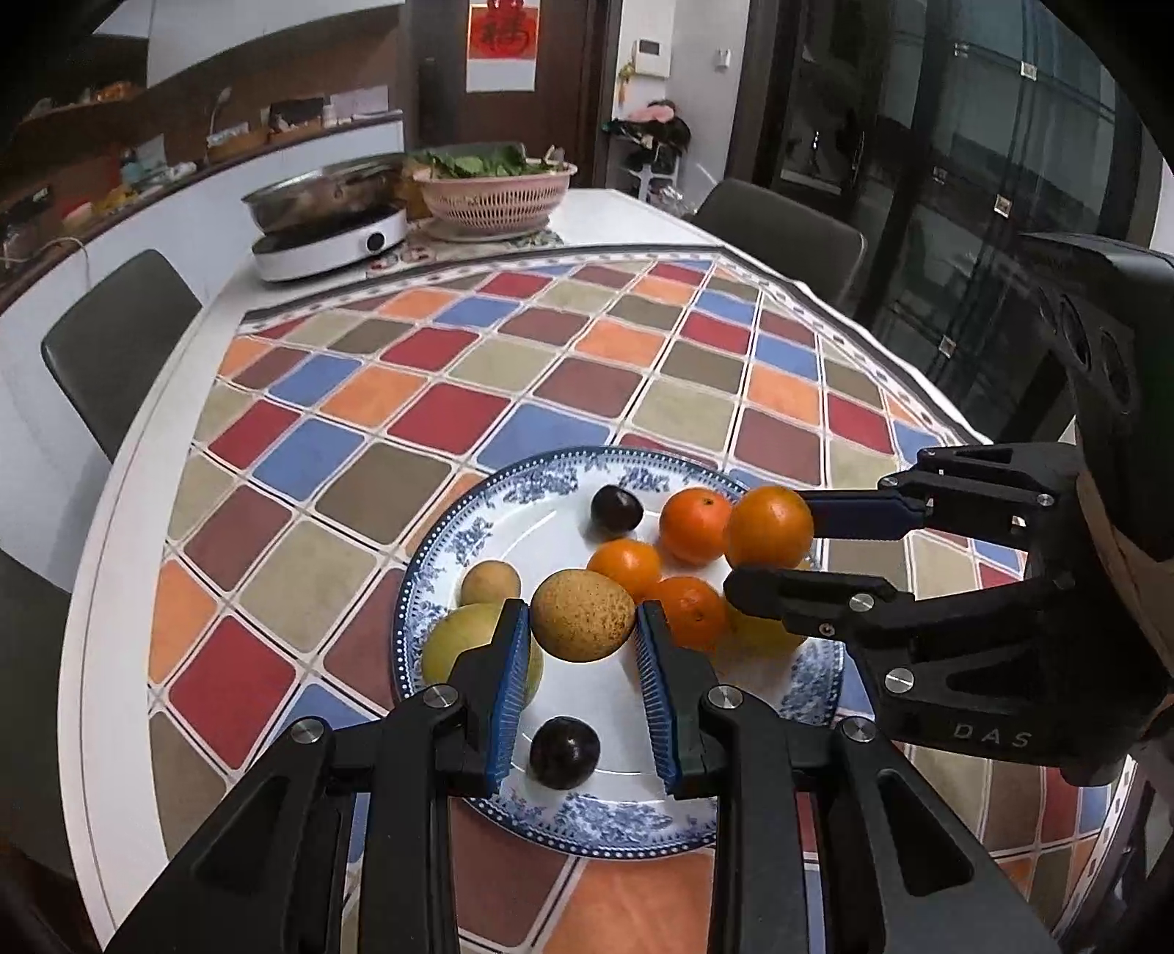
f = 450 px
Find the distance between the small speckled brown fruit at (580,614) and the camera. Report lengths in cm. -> around 10.6 centimeters
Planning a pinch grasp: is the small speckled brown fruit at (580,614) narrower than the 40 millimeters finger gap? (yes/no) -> yes
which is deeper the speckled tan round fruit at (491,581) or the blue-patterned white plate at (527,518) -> the blue-patterned white plate
